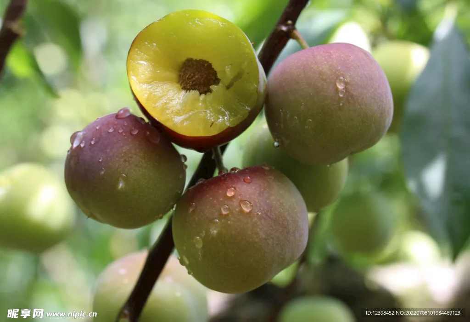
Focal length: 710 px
(1) Am I right that the halved plum at pixel (196, 79) is wider than 2.3 cm?
Solution: Yes
(2) I want to know how far the halved plum at pixel (196, 79) is from the camera. (Unit: centimetres) Number only.
Solution: 24.0
(3) Can the hand, opened 6 cm, get around the fruit cluster?
Solution: No
